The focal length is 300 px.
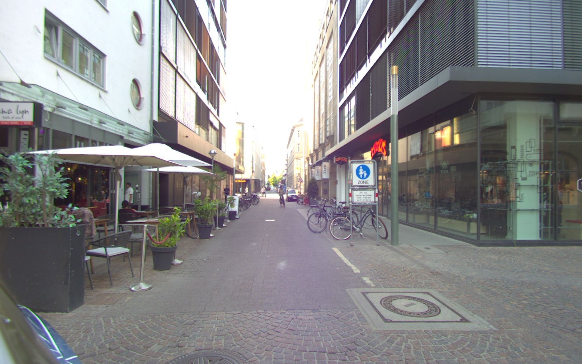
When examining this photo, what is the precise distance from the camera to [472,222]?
8824 millimetres

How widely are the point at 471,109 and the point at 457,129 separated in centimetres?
178

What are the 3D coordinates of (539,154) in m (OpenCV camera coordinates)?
(6.71, -0.67, 8.03)

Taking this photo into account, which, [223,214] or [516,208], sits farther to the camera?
[223,214]

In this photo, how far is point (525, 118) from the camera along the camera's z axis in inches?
317

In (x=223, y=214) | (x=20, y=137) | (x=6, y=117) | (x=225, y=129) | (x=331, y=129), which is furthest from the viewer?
(x=225, y=129)

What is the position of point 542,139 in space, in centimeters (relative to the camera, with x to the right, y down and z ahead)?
(672, -106, 795)

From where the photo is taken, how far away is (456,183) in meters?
12.2

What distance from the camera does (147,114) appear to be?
47.0ft

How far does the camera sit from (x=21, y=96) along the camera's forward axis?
23.8 feet

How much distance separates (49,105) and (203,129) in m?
17.8

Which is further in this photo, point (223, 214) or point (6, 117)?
point (223, 214)

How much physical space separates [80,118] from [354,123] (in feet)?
47.5

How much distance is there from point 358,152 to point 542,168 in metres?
10.9

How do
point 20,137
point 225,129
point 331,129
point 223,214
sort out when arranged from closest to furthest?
1. point 20,137
2. point 223,214
3. point 331,129
4. point 225,129

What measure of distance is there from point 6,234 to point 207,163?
7.21 metres

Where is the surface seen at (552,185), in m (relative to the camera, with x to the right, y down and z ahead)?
(6.93, 0.11, 7.88)

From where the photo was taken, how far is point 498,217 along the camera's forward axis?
8.11 metres

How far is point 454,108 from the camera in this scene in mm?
9183

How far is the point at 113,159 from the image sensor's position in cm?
791

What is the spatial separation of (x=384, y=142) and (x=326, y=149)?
54.8ft

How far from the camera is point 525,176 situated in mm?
8090

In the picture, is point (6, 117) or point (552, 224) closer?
point (6, 117)
